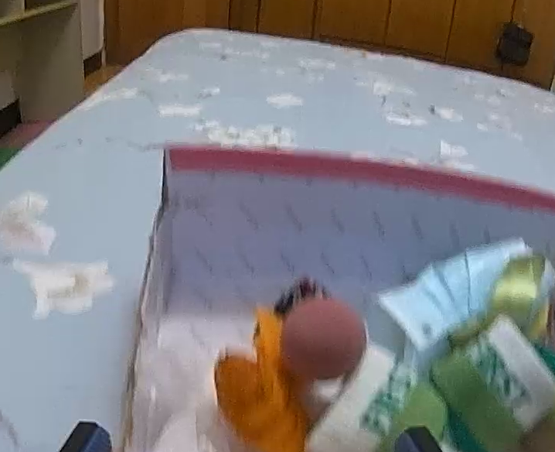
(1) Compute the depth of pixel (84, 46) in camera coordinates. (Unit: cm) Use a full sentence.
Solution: Pixel (84, 46) has a depth from the camera of 286.3 centimeters.
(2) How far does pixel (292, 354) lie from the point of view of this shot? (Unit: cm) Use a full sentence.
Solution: Along the camera's viewing axis, pixel (292, 354) is 19.1 centimeters out.
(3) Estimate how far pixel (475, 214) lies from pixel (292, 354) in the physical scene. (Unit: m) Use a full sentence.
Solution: A string stretched from pixel (292, 354) to pixel (475, 214) would measure 0.166 meters.
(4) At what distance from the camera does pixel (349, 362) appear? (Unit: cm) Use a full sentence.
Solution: The camera is separated from pixel (349, 362) by 19.2 centimeters.
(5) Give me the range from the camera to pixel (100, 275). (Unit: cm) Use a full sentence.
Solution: Pixel (100, 275) sits 29.4 centimeters from the camera.
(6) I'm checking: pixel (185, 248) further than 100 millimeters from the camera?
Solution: yes
